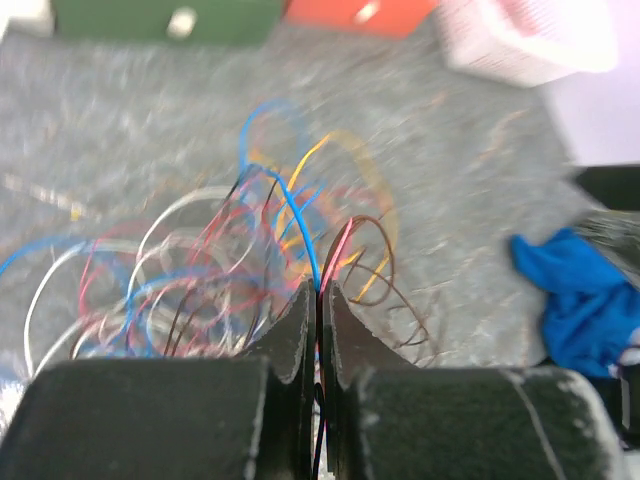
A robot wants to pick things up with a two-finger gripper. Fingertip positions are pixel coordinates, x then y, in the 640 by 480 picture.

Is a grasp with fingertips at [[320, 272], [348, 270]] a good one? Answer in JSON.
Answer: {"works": false, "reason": "misses"}

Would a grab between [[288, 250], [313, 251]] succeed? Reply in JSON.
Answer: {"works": true}

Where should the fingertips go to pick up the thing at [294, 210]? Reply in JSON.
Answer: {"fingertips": [[288, 236], [313, 239]]}

